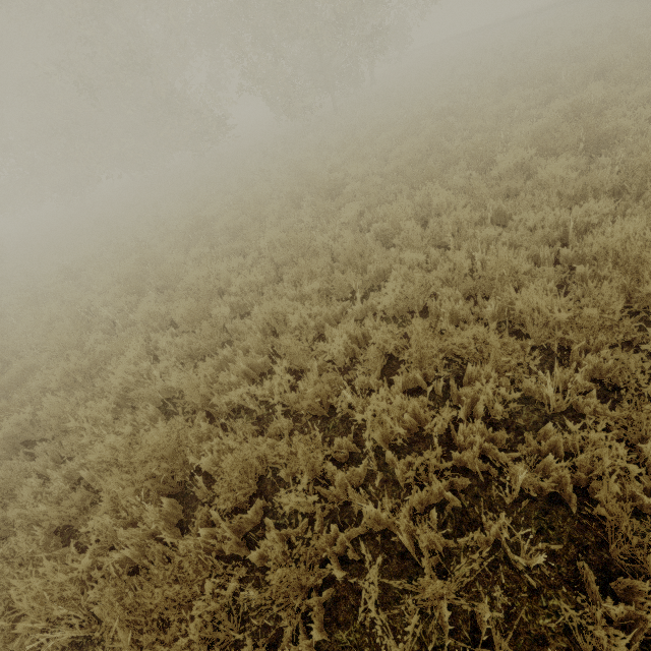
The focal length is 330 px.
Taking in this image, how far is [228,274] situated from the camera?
663 centimetres

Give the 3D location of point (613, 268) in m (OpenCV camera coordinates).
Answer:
(3.48, -0.69, 3.93)

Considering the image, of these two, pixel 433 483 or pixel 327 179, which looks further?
pixel 327 179

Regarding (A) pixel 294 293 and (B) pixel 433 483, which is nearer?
(B) pixel 433 483

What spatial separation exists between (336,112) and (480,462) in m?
21.4

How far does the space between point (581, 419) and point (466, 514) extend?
1.26 meters

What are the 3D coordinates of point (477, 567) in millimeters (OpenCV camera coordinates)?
(1023, 1625, 2189)

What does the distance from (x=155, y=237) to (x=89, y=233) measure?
7945 mm

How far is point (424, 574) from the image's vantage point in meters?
2.51

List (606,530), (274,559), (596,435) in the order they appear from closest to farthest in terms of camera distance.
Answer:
1. (606,530)
2. (596,435)
3. (274,559)

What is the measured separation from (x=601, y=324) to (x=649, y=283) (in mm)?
558

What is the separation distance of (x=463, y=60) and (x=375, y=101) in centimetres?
609

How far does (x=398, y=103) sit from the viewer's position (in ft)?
53.2

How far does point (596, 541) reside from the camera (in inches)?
92.5

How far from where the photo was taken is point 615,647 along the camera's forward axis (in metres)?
1.79

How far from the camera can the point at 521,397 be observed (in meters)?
3.34

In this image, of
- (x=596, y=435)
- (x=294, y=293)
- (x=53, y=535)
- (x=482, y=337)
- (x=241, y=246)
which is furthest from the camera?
(x=241, y=246)

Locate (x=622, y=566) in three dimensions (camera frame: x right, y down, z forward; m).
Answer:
(2.02, 1.64, 2.22)

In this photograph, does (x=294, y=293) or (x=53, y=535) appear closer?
(x=53, y=535)

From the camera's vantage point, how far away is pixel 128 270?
28.9ft

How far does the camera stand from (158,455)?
347 centimetres

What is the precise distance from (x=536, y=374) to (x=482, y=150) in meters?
6.11

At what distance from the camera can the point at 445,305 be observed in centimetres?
416
